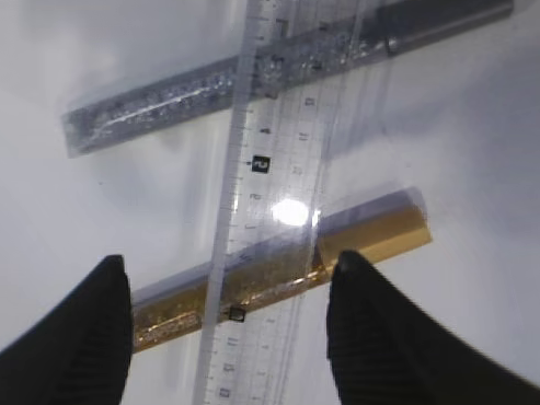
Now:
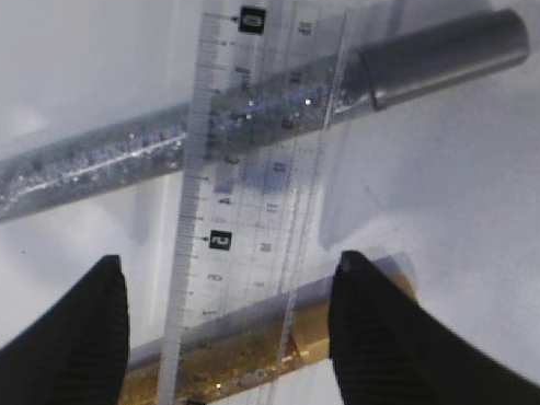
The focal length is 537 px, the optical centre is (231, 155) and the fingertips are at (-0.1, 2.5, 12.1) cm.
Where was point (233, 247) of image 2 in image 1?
[271, 170]
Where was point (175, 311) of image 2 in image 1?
[223, 225]
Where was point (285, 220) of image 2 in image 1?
[313, 147]
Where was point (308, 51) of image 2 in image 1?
[334, 5]
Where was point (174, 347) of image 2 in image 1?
[221, 258]
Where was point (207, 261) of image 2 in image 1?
[250, 182]
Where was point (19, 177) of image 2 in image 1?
[103, 113]
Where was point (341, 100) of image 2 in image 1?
[360, 46]
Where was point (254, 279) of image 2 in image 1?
[288, 198]
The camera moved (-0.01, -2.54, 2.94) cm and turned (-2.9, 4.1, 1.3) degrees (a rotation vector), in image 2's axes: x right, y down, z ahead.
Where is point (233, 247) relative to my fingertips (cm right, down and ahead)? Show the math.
In image 1: (271, 170)
Lens distortion: small
Without the rotation = (271, 170) rotated by (2.9, -4.1, -1.3) degrees = (233, 142)
Parallax in y = 142 - 247 = -105 px
Pixels from centre = 142 - 155 = -13 px
Depth = (focal length × move down - pixels from centre × move ahead) / parallax = (537 × (-2.54) - (-13) × 2.94) / (-105) = (-1363.98 - (-38.22)) / (-105) = -1325.76 / (-105) = 12.6 cm
Right of the camera = (x - centre x) × depth / focal length = (233 - 231) × 12.6 / 537 = 0.0 cm
Down from the camera = (y - centre y) × depth / focal length = (247 - 155) × 12.6 / 537 = 2.2 cm
From the fingertips = (right, down, depth) - fingertips = (0.0, 2.2, 12.6) - (-0.1, 2.5, 12.1) = (0.1, -0.3, 0.5) cm
Would the fingertips close on that exact spot? maybe
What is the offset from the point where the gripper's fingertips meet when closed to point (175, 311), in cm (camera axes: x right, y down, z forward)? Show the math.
In image 1: (223, 225)
Lens distortion: small
Without the rotation = (223, 225) rotated by (2.9, -4.1, -1.3) degrees = (186, 198)
Parallax in y = 198 - 311 = -113 px
Pixels from centre = 198 - 155 = 43 px
Depth = (focal length × move down - pixels from centre × move ahead) / parallax = (537 × (-2.54) - 43 × 2.94) / (-113) = (-1363.98 - 126.42) / (-113) = -1490.4 / (-113) = 13.2 cm
Right of the camera = (x - centre x) × depth / focal length = (175 - 231) × 13.2 / 537 = -1.4 cm
Down from the camera = (y - centre y) × depth / focal length = (311 - 155) × 13.2 / 537 = 3.8 cm
From the fingertips = (right, down, depth) - fingertips = (-1.4, 3.8, 13.2) - (-0.1, 2.5, 12.1) = (-1.3, 1.3, 1.1) cm
Would the fingertips close on that exact spot? maybe
